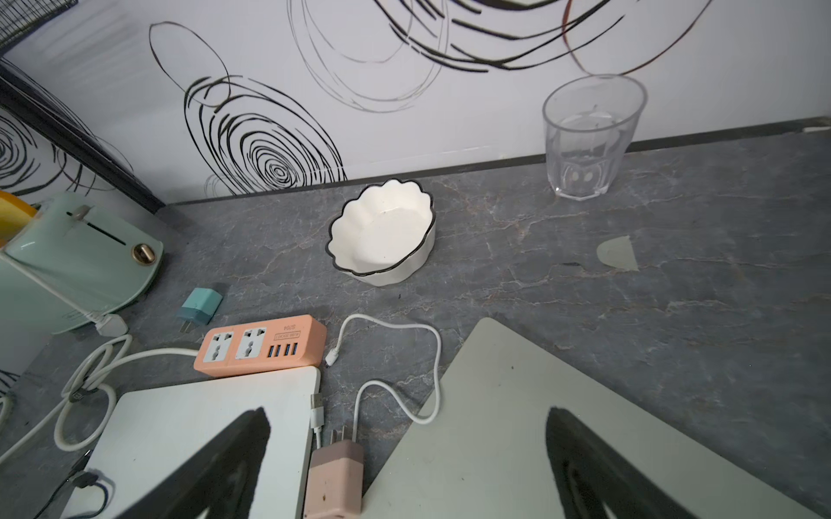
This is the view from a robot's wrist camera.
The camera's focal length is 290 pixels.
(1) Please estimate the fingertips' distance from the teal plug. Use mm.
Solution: ~433 mm
